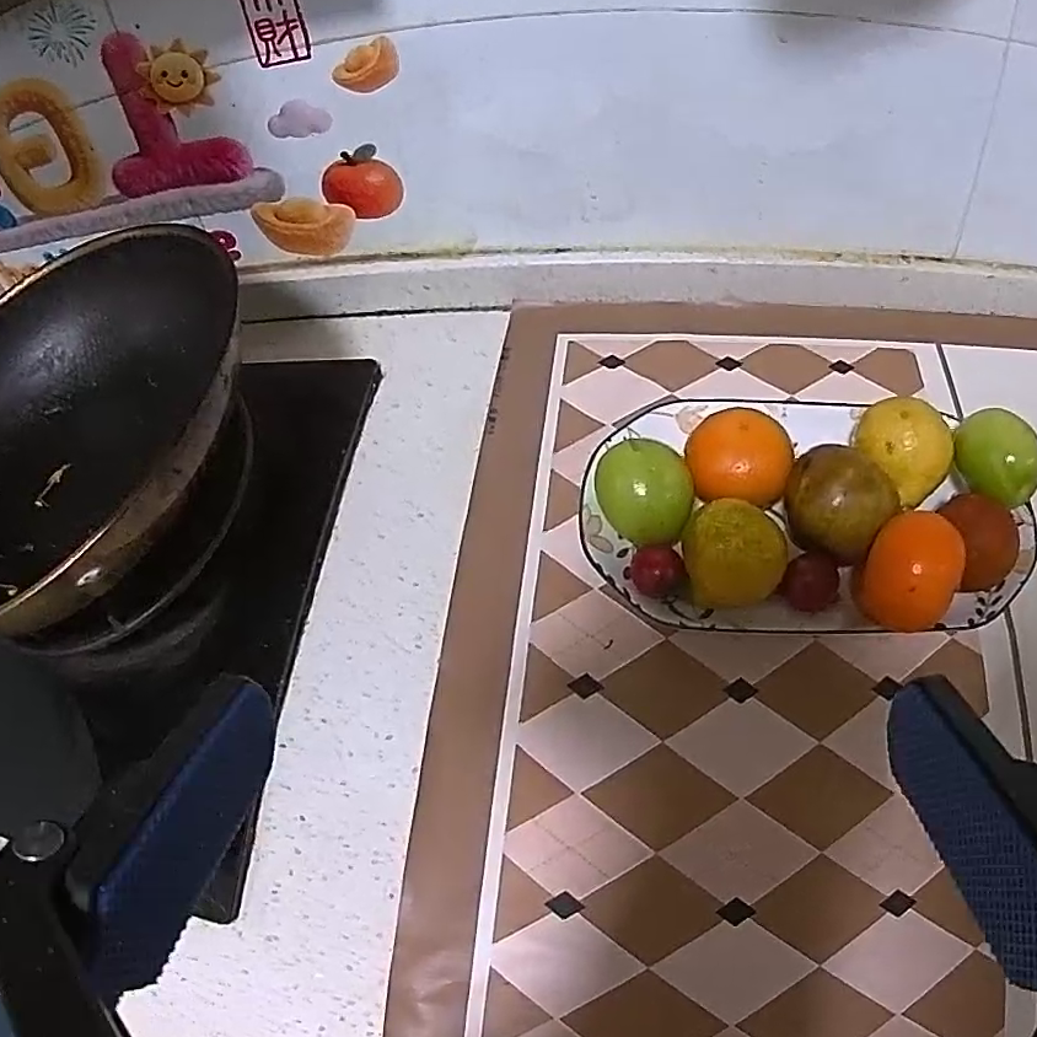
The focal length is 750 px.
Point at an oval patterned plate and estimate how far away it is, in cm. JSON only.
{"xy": [813, 420], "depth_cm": 46.1}
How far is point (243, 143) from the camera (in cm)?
48.1
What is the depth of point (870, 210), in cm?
49.5
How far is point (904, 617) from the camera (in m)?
0.344
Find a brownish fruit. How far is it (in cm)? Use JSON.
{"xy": [841, 498], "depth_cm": 37.5}
